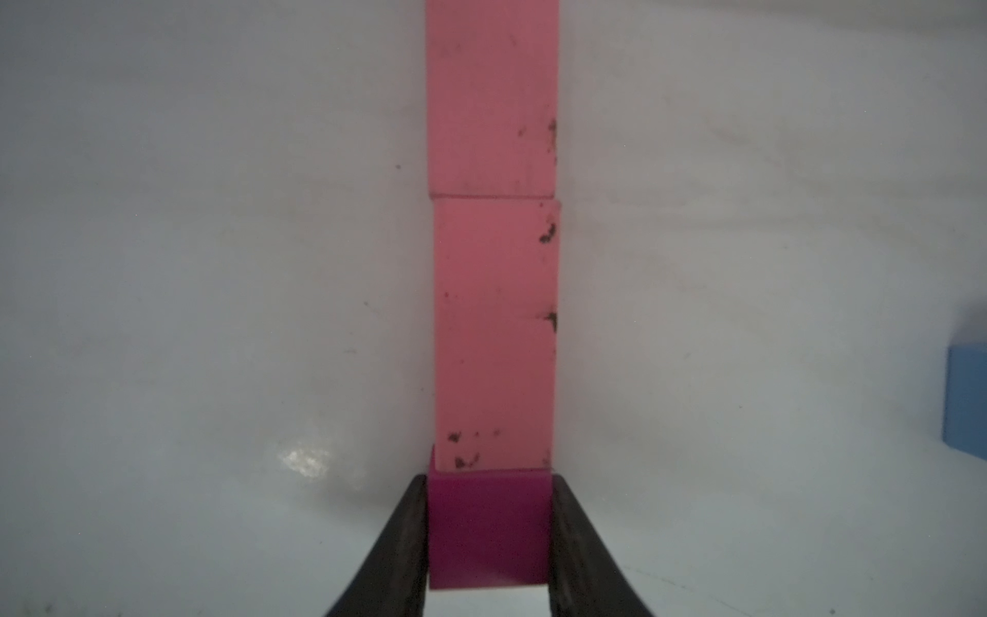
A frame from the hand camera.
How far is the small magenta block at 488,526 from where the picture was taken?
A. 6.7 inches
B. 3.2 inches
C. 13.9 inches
B. 3.2 inches
